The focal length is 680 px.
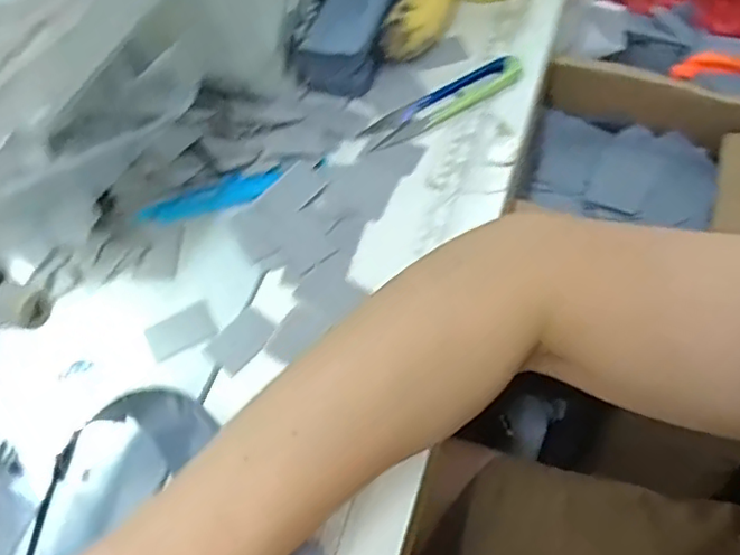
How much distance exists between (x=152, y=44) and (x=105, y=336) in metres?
0.185

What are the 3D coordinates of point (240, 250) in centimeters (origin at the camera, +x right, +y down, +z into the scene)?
(-7.8, -1.6, 40.6)

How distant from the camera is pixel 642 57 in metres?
0.576

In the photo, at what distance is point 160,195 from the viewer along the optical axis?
16.20 inches

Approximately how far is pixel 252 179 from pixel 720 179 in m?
0.326

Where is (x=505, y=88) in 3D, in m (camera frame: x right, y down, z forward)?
(0.092, -0.128, 0.459)

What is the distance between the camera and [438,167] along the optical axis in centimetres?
42.6

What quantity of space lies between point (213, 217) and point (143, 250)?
0.150 ft

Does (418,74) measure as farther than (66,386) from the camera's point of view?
Yes

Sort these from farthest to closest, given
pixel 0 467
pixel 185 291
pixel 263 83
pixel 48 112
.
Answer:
pixel 263 83 > pixel 185 291 > pixel 0 467 > pixel 48 112

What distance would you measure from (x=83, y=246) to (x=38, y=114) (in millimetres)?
155

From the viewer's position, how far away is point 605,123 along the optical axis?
0.537 m

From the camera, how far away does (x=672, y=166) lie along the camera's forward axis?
497 millimetres

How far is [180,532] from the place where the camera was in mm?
237

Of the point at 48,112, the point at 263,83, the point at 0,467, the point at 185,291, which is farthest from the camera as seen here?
the point at 263,83

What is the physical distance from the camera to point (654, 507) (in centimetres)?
49.8

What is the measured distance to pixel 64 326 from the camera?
0.383m

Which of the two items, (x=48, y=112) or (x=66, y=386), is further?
(x=66, y=386)

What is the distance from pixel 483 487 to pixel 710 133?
12.32 inches

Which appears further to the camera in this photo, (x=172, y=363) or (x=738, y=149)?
(x=738, y=149)

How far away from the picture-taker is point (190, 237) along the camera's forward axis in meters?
0.413

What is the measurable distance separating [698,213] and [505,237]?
0.267m

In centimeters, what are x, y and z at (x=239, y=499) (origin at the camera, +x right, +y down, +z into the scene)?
(-4.7, 7.9, 24.2)
